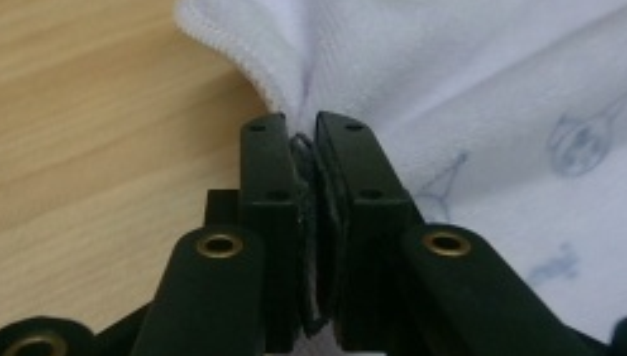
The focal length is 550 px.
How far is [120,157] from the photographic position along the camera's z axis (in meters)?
0.14

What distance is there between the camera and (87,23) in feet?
0.54

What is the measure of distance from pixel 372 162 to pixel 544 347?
0.04 meters

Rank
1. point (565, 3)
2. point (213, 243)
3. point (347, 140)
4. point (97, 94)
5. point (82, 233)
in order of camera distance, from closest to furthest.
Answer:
point (213, 243) → point (347, 140) → point (82, 233) → point (97, 94) → point (565, 3)

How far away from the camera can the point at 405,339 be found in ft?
0.26

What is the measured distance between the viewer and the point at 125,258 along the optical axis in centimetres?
13.0

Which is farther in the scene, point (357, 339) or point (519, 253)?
point (519, 253)

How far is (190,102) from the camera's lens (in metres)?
0.15

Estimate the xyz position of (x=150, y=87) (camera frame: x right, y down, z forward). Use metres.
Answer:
(-0.048, -0.026, 0.155)

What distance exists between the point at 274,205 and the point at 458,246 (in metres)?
0.03

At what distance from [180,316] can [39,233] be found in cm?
8.6

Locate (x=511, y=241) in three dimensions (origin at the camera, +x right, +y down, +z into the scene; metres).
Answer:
(0.047, 0.015, 0.135)

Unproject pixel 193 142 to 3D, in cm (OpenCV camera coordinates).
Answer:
(-3.3, -1.0, 14.8)

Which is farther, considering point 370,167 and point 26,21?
point 26,21

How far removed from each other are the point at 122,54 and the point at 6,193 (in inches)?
2.10

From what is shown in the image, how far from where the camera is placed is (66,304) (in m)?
0.12

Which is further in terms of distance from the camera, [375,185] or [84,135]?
[84,135]

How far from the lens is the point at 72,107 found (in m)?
0.15

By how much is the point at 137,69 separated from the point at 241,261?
0.10 m

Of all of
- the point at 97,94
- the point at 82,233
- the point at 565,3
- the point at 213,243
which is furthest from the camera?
the point at 565,3

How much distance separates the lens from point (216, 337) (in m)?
0.06

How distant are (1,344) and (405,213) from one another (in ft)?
0.18

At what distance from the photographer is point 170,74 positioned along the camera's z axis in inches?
6.23
